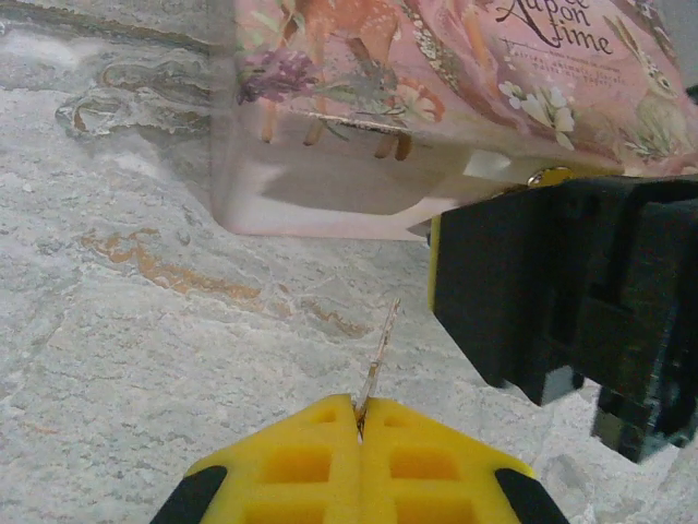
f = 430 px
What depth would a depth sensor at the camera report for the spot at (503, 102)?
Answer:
6.2 inches.
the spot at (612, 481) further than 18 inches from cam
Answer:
No.
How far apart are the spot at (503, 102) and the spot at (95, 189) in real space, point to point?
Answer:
6.5 inches.
